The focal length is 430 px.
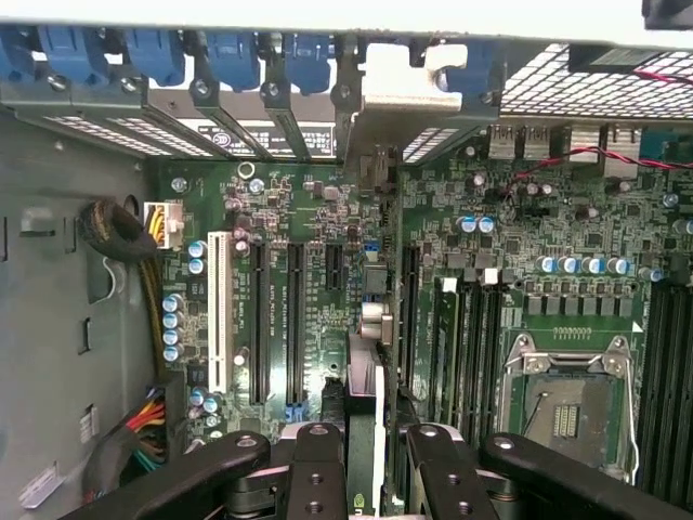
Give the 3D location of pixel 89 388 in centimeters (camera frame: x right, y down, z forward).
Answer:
(-11.0, 5.3, 18.2)

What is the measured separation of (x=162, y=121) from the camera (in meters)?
0.143

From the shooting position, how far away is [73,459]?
17.1 centimetres

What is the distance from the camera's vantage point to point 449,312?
0.761 feet

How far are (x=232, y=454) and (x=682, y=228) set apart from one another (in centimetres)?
25.9

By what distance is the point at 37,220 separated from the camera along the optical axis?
14.7cm

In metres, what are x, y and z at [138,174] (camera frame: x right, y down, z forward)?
(-0.107, -0.046, 0.218)

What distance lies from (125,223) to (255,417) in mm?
127

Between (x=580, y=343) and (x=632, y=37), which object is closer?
(x=632, y=37)

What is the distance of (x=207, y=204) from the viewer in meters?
0.230

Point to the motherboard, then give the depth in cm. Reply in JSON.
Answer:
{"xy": [519, 260], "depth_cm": 23.6}

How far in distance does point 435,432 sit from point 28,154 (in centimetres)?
15.6

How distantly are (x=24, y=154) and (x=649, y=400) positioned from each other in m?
0.319

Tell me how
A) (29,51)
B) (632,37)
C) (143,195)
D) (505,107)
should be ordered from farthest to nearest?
(143,195), (505,107), (29,51), (632,37)

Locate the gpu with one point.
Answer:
(364,368)

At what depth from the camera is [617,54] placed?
0.092 metres

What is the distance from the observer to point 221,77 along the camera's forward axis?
11.3 centimetres

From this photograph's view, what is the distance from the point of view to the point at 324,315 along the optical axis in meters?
0.237

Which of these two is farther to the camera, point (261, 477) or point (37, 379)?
point (37, 379)
